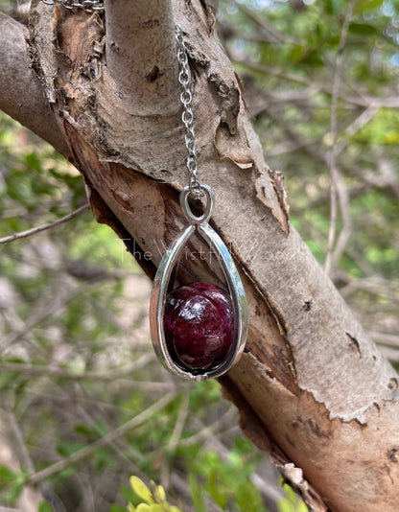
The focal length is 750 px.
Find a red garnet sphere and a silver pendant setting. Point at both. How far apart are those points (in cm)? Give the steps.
Red garnet sphere: pixel (199, 325), depth ≈ 16.4 cm
Silver pendant setting: pixel (230, 282), depth ≈ 15.7 cm
Difference in the image plane ≈ 1.2 cm
Depth difference = 16.4 − 15.7 = 0.7 cm
Total distance = √(difference in the image plane² + depth difference²) = √(1.2² + 0.7²) = 1.4 cm
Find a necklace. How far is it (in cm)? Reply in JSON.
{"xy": [198, 305], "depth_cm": 16.1}
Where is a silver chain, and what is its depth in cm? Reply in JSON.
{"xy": [181, 81], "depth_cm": 15.0}
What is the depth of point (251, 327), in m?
0.162
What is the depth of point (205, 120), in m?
0.153
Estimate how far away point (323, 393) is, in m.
0.167
